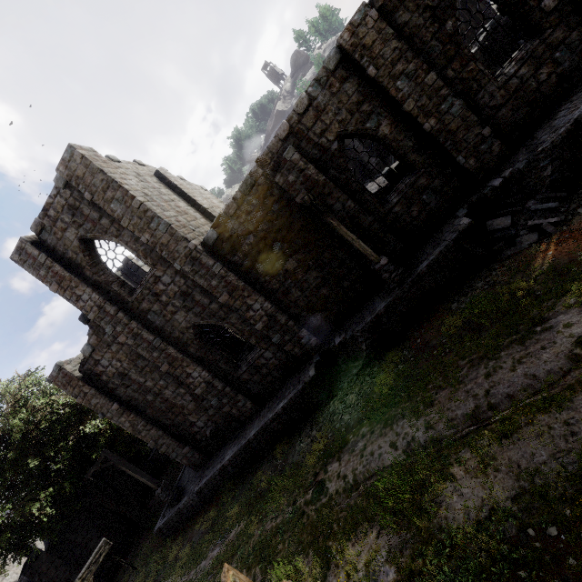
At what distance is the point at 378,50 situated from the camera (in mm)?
9492

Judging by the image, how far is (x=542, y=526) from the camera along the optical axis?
4.46m

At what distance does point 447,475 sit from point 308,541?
4327 mm

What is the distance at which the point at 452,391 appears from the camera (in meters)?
7.36

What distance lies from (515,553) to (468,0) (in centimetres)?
2629

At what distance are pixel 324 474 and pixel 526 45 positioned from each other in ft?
50.7

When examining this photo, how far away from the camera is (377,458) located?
310 inches

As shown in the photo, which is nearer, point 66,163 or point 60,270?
point 66,163

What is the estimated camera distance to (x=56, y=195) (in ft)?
39.4

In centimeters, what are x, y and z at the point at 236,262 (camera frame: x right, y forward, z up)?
(-231, 1241, 122)

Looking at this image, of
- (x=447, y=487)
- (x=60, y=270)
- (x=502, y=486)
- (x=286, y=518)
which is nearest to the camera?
(x=502, y=486)

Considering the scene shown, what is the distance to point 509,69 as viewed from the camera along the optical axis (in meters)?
9.76

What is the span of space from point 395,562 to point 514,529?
2424 mm

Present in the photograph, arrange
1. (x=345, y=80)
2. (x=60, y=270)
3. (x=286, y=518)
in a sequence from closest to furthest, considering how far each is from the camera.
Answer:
(x=286, y=518) < (x=345, y=80) < (x=60, y=270)

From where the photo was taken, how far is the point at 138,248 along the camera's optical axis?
1247cm

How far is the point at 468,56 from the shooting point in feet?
31.7

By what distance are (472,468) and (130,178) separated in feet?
49.2

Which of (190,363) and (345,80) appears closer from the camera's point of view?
(345,80)

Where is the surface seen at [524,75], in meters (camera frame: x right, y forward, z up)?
(7.82, 9.75, 7.21)

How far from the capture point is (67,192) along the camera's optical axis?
11.9 meters

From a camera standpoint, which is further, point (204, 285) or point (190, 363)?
point (190, 363)

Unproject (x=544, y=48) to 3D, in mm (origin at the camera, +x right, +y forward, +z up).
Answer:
(8261, 9492, 7905)

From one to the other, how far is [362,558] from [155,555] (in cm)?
1337
